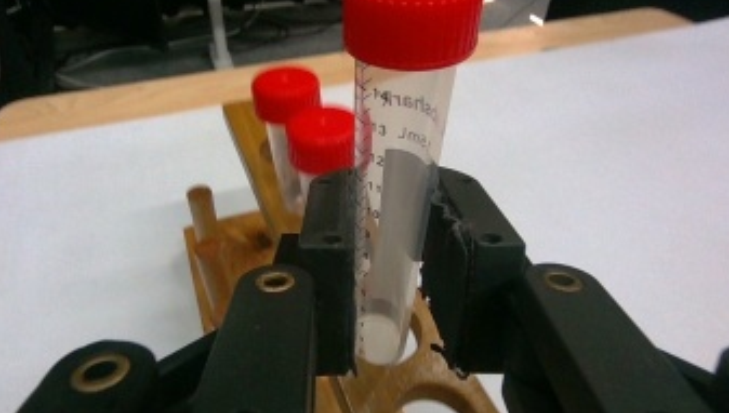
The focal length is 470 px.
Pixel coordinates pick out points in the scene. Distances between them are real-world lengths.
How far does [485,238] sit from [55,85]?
1.791m

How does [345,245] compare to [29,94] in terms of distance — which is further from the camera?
[29,94]

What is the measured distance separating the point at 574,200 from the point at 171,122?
292 millimetres

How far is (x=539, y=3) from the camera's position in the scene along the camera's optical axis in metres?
2.373

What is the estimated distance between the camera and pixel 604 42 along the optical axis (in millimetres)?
510

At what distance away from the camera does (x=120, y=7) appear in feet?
4.870

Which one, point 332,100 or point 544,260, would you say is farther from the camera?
point 332,100

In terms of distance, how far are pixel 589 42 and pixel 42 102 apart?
0.579 meters

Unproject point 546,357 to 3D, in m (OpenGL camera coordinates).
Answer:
(0.024, -0.020, -0.064)

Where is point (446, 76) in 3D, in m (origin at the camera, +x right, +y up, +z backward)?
(0.011, 0.018, -0.066)

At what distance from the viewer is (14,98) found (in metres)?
1.215

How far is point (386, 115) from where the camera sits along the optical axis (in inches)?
2.68

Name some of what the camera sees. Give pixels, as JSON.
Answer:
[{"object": "wooden rack", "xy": [230, 243]}, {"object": "clear test tube", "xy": [396, 193]}]

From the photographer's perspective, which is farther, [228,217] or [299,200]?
[228,217]

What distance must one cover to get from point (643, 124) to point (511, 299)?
1.265ft

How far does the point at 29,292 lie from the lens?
0.231 meters

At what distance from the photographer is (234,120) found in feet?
0.678

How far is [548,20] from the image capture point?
61.07 inches
